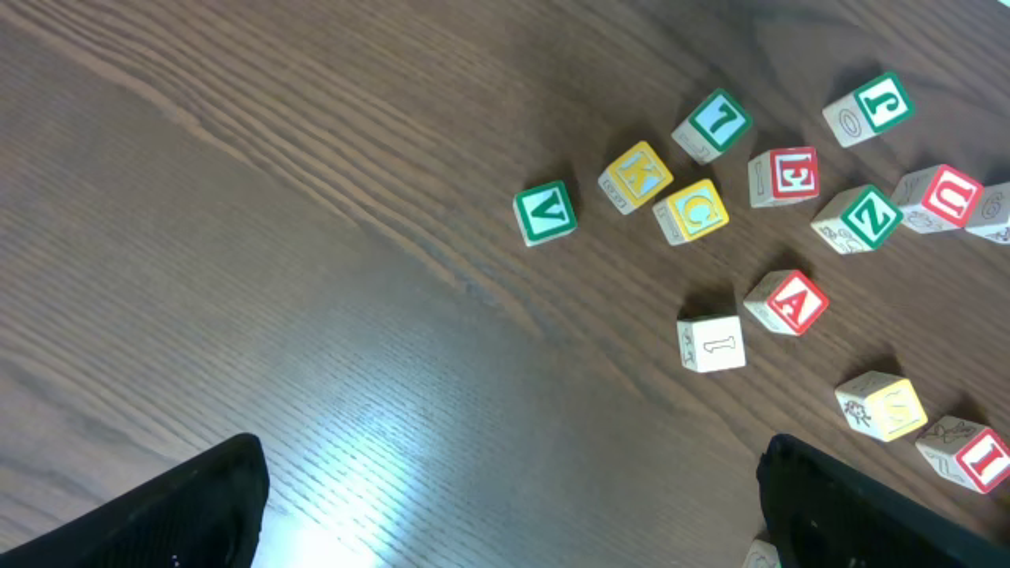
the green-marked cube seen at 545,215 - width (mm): 33
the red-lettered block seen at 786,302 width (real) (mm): 38
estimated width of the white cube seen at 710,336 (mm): 35
